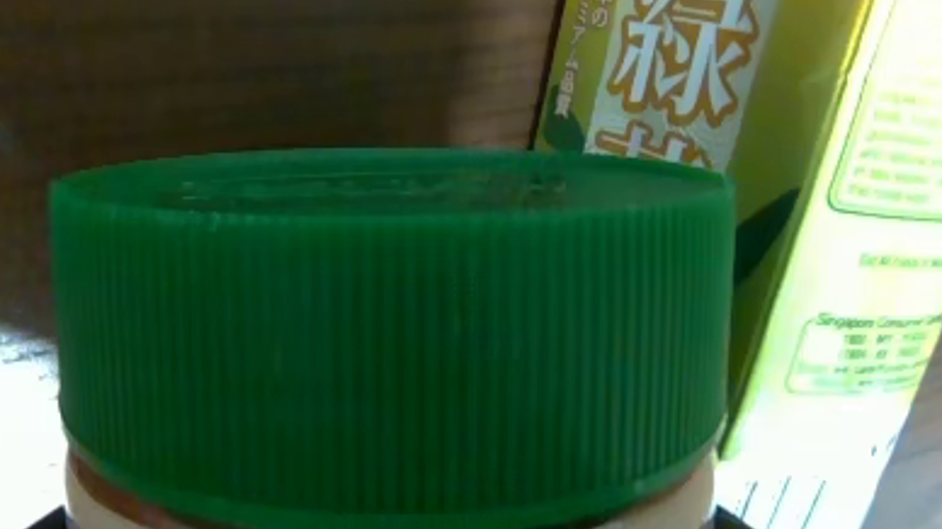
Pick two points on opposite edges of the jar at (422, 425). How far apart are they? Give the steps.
Actual size ≈ 6.0 cm
Endpoints: (64, 425), (719, 425)
Apparent size = 719 - 64 = 655 px
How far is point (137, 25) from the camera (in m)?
0.102
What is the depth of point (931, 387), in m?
0.227
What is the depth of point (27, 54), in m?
0.098
